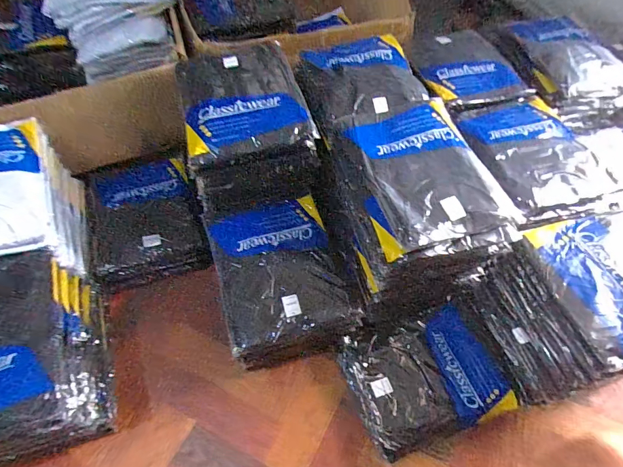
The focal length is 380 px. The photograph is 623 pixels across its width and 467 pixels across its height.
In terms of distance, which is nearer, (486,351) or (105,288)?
(486,351)

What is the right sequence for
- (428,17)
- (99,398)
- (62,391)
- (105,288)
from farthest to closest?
(428,17), (105,288), (99,398), (62,391)

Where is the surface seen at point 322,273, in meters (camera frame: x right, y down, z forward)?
(0.019, 0.071, 0.678)

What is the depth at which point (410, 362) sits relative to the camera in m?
0.71

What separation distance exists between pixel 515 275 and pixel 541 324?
0.268 ft

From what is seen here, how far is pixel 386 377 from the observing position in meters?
0.70

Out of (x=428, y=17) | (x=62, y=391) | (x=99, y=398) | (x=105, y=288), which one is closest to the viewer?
(x=62, y=391)

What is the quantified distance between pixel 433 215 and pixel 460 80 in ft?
1.46

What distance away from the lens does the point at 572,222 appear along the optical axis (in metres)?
0.60

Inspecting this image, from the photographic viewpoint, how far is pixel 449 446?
637 millimetres

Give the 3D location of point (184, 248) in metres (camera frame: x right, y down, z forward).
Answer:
(-0.290, 0.035, 0.867)

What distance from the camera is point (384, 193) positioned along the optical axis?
57.8 cm

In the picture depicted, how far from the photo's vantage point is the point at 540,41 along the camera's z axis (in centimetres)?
90.2

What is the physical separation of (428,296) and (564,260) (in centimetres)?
24.9

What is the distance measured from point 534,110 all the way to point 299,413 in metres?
0.77

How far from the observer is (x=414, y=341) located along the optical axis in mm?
723

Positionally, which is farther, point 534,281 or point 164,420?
point 164,420

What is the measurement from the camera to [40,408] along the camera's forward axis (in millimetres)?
517

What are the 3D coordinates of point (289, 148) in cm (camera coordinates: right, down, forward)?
(-4.1, -16.1, 72.0)

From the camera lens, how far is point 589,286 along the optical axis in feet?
1.74

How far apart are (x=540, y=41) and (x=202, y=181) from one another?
0.86 meters

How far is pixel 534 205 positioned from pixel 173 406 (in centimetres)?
73.5

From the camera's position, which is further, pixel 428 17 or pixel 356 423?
pixel 428 17
